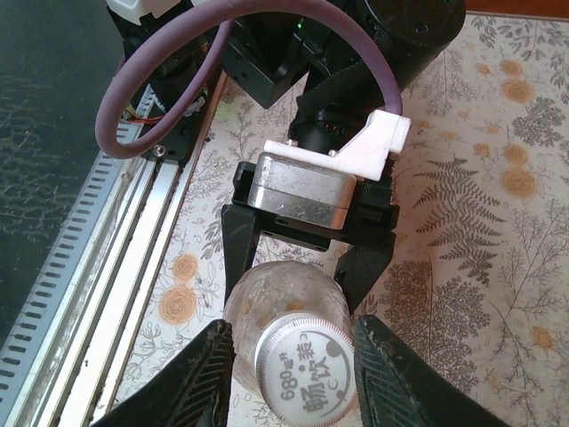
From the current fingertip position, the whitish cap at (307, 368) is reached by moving four millimetres right, seven millimetres down and six millimetres back.
